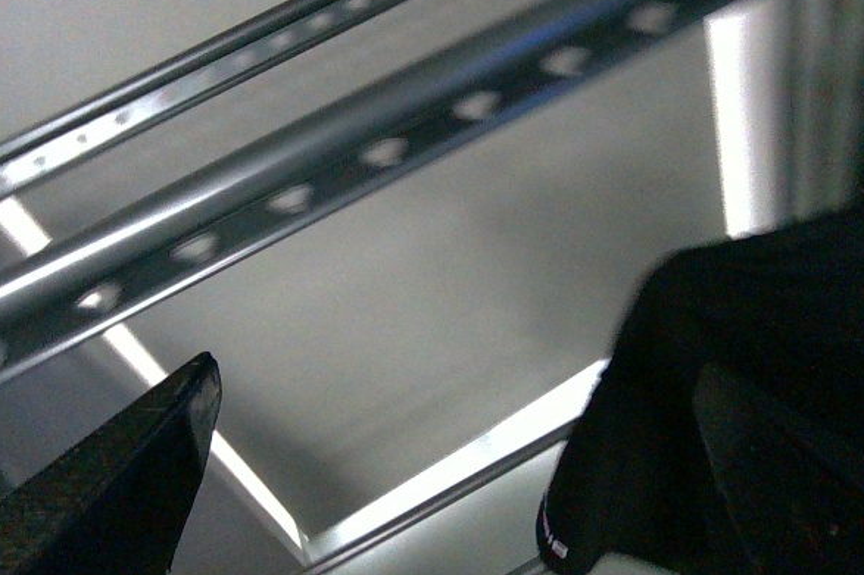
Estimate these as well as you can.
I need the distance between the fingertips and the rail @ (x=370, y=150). about 0.222 m
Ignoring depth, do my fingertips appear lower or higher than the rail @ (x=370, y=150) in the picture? lower
